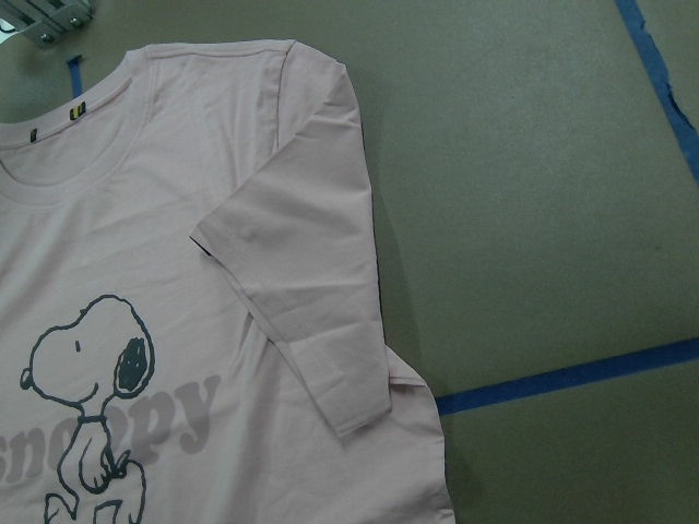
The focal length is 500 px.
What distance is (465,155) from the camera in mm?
306

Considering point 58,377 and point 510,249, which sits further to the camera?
point 58,377

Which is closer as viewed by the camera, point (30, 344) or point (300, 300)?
point (300, 300)

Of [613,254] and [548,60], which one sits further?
[548,60]

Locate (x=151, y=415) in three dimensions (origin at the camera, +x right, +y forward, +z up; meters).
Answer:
(-0.133, 0.336, -0.103)

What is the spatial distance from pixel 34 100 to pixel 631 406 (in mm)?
509

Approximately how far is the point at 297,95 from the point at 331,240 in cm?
11.2

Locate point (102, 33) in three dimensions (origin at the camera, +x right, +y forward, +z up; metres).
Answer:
(-0.214, 0.433, 0.195)

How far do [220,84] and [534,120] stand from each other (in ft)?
0.75

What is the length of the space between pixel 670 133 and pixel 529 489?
0.20 m

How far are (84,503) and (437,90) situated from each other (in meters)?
0.36

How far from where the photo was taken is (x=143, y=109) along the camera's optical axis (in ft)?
1.31

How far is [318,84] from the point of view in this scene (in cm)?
35.1

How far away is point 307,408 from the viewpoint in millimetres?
304

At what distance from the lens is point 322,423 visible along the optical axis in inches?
11.76

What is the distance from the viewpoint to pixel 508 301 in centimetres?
27.9

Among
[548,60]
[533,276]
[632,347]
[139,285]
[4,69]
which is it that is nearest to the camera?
[632,347]

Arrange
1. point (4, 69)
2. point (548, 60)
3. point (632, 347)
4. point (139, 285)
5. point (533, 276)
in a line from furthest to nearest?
point (4, 69)
point (139, 285)
point (548, 60)
point (533, 276)
point (632, 347)

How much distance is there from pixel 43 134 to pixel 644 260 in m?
0.46

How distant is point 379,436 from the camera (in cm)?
28.6

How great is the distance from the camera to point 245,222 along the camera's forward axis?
1.126 ft

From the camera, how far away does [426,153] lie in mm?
314

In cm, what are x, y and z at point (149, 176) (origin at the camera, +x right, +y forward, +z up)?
(-15.3, 38.3, 6.4)
